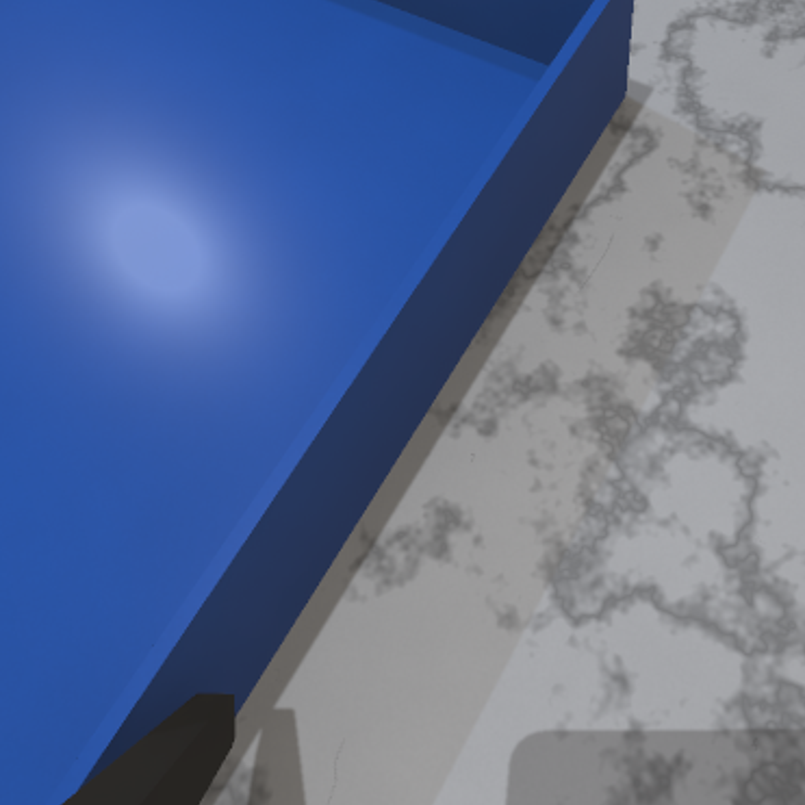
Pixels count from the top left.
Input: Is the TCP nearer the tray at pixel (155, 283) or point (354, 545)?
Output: point (354, 545)
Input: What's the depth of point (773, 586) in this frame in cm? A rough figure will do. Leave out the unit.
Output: 14
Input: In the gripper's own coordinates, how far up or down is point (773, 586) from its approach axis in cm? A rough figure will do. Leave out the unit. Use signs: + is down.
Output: -1
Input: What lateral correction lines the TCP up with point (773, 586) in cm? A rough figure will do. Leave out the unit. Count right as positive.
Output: 4
